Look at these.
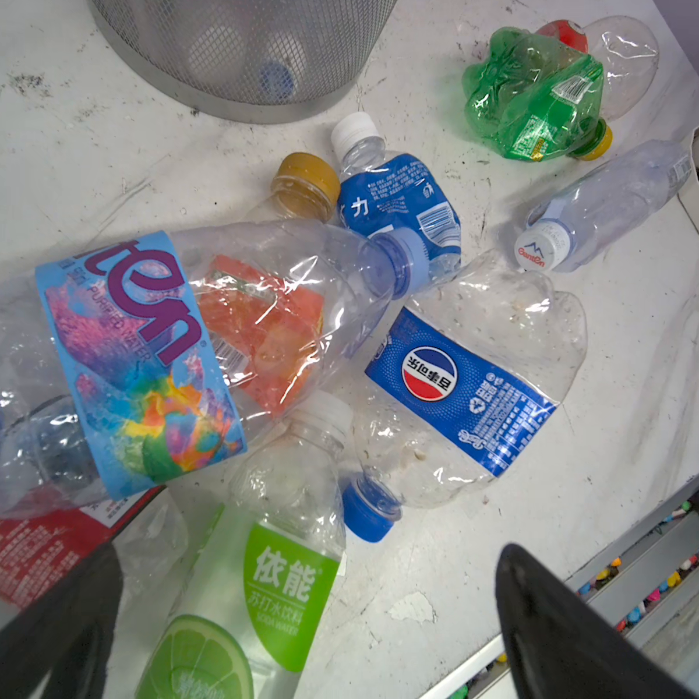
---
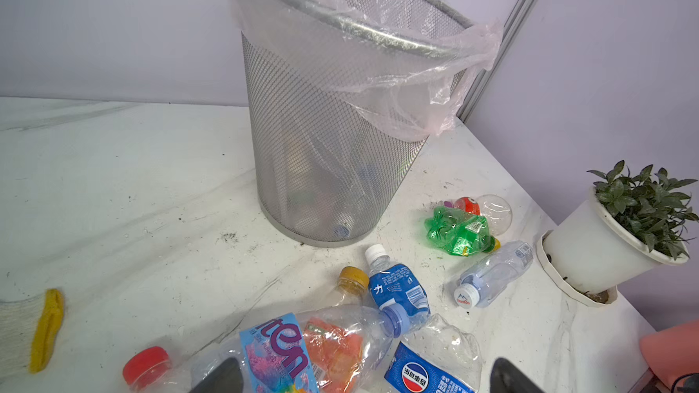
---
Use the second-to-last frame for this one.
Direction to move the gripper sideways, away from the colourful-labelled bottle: right.
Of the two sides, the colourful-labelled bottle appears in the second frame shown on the right.
